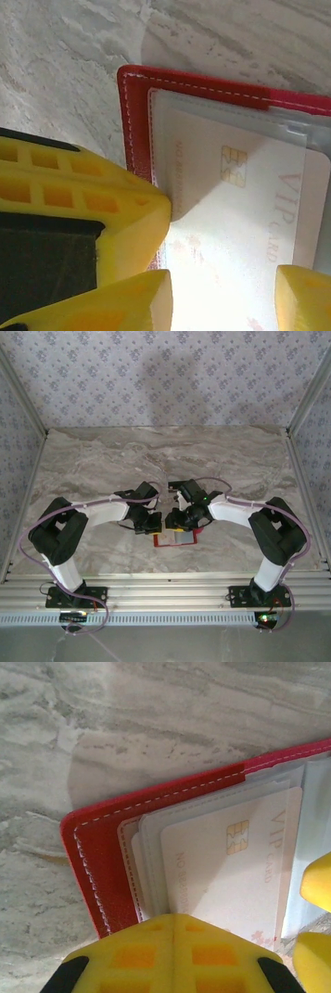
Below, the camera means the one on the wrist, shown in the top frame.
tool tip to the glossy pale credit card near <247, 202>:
2.4 cm
